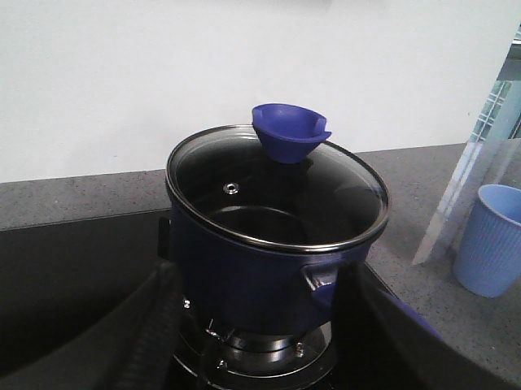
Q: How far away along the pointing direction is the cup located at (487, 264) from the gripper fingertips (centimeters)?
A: 26.3 centimeters.
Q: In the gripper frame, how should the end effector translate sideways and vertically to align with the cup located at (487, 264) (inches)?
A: 9.4 inches to the right and 6.3 inches down.
